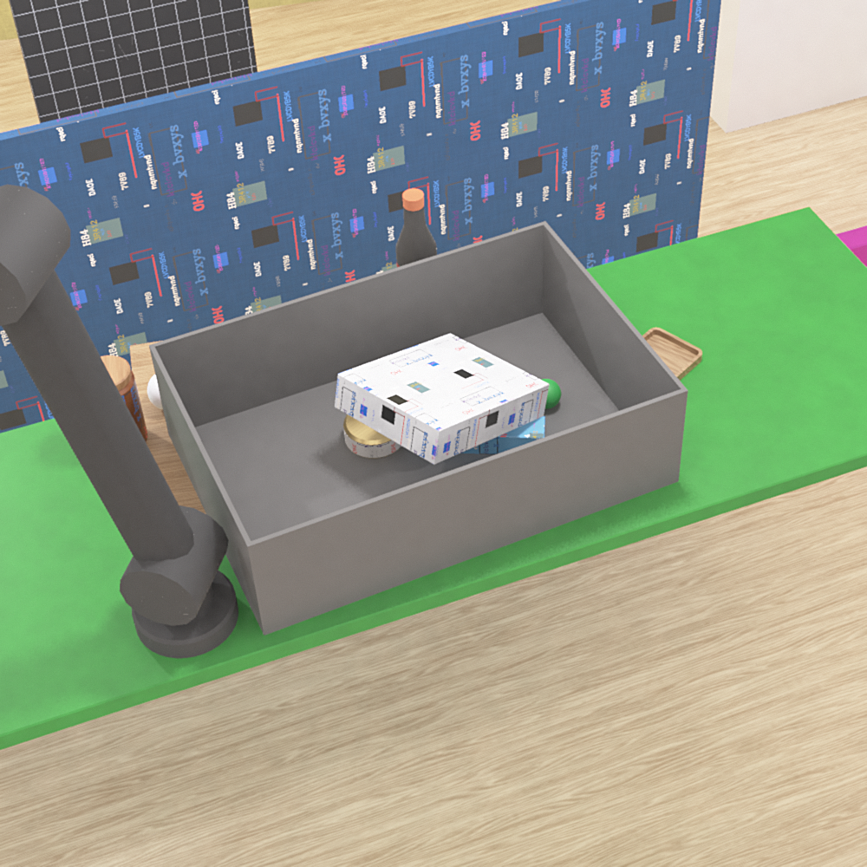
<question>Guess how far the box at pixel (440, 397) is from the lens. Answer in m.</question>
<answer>2.09 m</answer>
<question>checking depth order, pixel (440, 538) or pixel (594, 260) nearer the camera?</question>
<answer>pixel (440, 538)</answer>
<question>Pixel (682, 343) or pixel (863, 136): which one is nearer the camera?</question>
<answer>pixel (682, 343)</answer>
